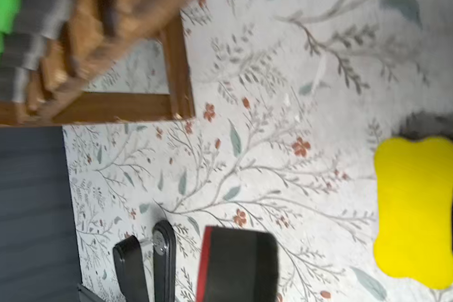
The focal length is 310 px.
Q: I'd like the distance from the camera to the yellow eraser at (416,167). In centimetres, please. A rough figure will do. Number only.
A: 16
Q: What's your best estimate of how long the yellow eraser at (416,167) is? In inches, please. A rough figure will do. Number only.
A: 3
